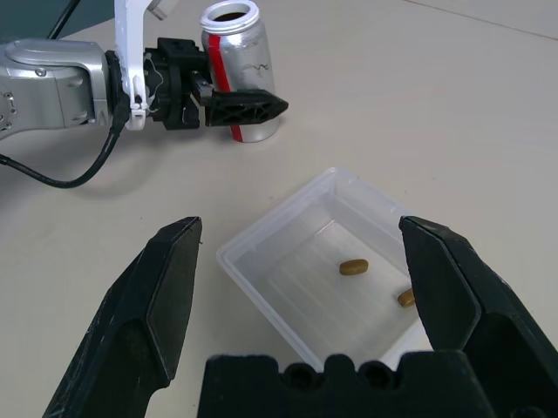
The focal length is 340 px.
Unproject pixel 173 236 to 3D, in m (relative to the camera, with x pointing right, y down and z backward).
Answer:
(-0.029, 0.008, -0.101)

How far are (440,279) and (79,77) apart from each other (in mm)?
283

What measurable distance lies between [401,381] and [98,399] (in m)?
0.055

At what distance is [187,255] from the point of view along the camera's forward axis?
0.347ft

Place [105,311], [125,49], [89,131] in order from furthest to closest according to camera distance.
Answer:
[89,131] > [125,49] > [105,311]

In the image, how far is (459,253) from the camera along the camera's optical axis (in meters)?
0.092

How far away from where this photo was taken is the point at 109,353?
68 mm

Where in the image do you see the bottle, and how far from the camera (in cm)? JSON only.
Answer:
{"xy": [234, 75], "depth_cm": 31.5}

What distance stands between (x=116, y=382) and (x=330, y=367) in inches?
1.69

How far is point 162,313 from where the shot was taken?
8.3 centimetres

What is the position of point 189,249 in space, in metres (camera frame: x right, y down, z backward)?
(-0.026, 0.013, -0.108)

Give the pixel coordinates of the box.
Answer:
[331,271]

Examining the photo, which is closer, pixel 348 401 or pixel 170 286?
pixel 348 401

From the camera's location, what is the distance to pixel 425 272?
0.104 metres

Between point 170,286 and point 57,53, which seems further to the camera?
point 57,53

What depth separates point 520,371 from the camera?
0.070 m

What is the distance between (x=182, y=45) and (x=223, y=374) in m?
0.311

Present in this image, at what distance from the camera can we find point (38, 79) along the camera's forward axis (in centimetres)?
24.8

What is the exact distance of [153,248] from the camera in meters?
0.095
